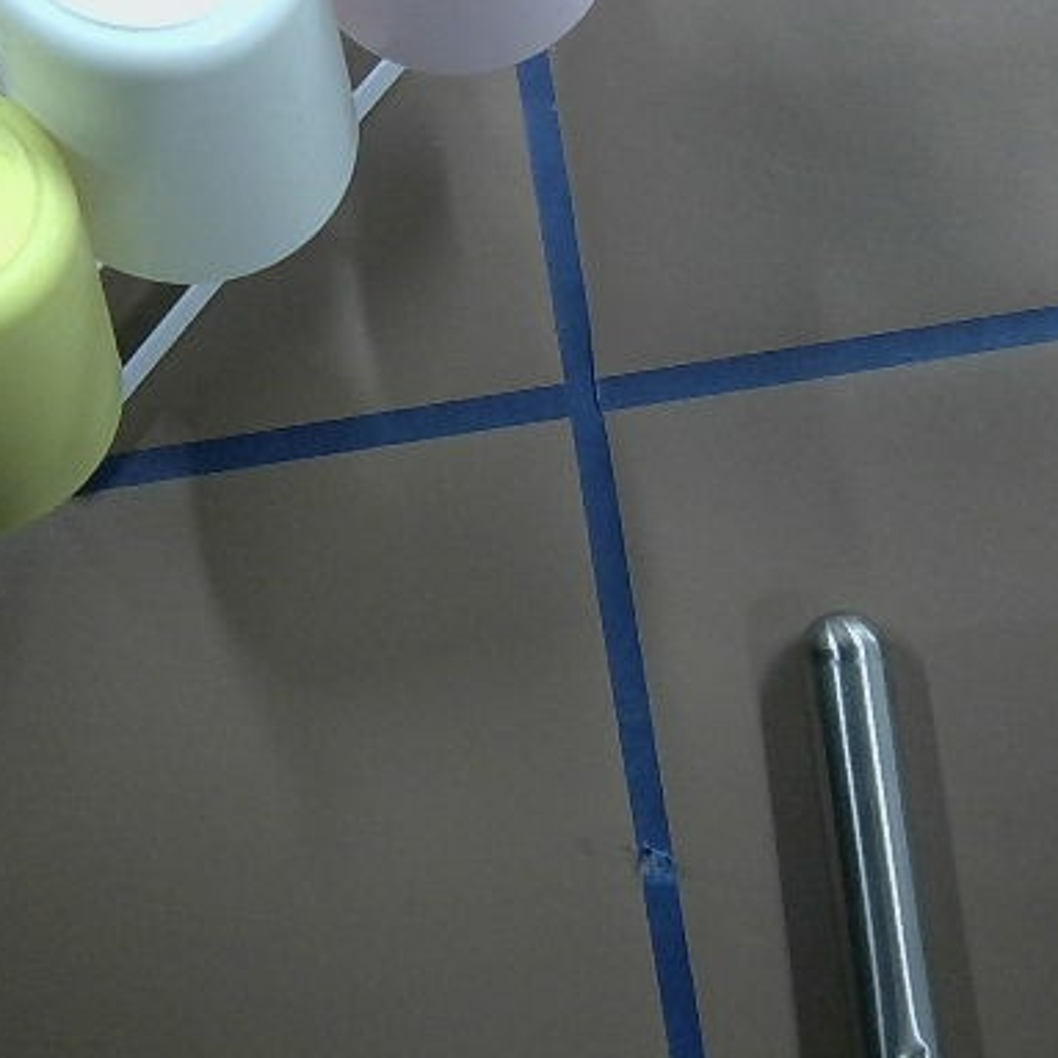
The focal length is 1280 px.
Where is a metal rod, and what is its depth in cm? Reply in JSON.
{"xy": [863, 752], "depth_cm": 34.7}
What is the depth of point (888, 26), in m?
0.366
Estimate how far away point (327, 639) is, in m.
0.368
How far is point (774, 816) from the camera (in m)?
0.364
